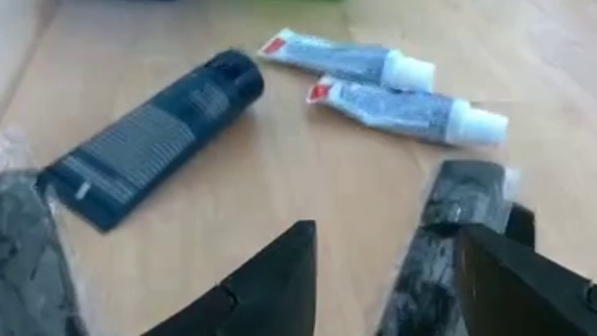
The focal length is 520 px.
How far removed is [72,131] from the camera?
24.0 centimetres

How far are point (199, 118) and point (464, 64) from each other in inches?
7.31

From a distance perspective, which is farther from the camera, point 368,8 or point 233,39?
point 368,8

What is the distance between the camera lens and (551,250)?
20.5 centimetres

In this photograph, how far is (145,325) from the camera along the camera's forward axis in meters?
0.167

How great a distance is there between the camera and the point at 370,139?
255mm

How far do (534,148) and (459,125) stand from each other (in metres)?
0.051

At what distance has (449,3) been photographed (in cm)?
41.0

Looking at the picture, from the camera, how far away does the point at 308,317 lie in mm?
92

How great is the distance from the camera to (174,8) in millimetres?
354

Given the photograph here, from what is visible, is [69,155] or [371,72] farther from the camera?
[371,72]

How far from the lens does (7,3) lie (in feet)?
1.099

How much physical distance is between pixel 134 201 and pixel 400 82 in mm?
148

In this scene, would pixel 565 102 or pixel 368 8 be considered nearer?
pixel 565 102

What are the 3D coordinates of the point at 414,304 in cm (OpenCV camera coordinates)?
(4.0, 4.7, 17.7)

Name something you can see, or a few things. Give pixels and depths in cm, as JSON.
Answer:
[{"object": "dark wrapped packet", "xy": [435, 279], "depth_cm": 18.6}, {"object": "dark blue tube", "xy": [148, 142], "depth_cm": 21.7}]

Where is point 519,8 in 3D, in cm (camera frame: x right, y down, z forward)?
(18.6, -13.4, 41.9)
